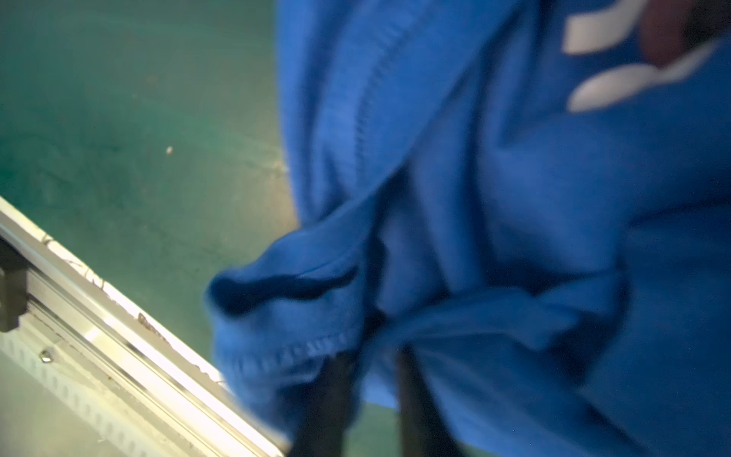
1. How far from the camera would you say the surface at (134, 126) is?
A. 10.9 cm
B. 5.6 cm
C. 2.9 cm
A.
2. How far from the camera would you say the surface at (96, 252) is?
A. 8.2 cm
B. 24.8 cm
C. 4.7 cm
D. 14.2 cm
D.
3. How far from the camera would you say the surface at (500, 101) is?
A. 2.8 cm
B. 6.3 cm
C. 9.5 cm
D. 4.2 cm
B.
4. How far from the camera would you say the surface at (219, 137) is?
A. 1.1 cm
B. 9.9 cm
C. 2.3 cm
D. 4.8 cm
B.
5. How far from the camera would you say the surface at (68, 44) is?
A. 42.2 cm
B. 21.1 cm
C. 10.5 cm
C.
